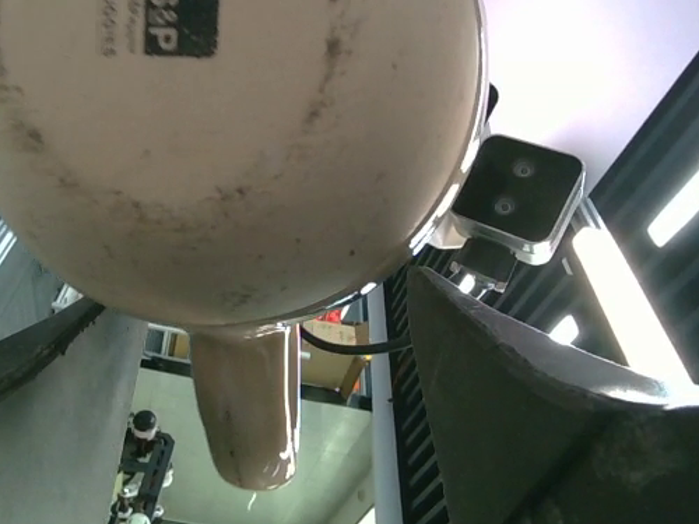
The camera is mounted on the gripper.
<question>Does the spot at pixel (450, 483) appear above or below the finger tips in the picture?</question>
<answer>below</answer>
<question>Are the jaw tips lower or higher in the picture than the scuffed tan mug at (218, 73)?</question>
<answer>lower</answer>
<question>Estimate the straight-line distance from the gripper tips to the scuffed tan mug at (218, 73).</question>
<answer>8.4 centimetres</answer>
